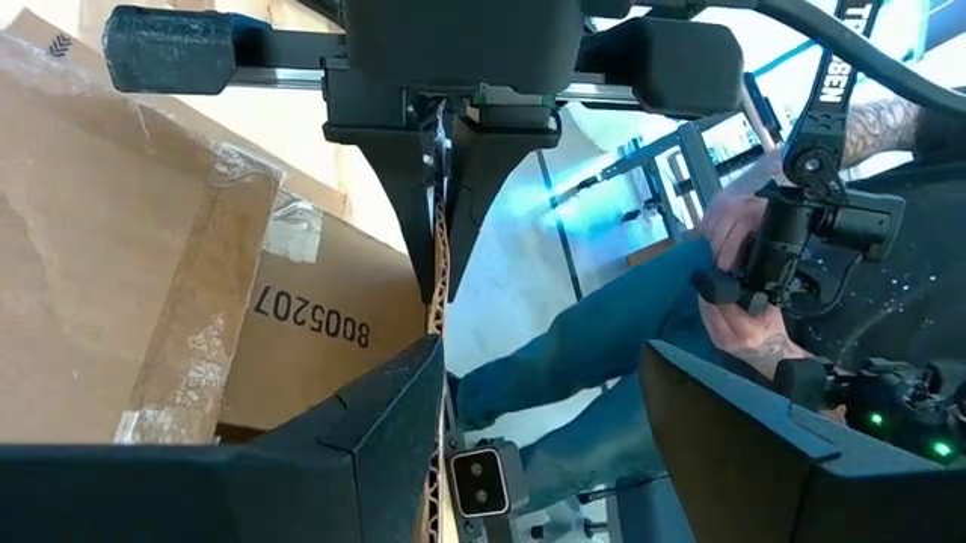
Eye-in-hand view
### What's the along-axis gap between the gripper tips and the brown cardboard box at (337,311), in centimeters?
11.2 centimeters.

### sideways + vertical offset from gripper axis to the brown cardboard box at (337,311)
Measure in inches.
Left by 3.2 inches and down by 1.5 inches.

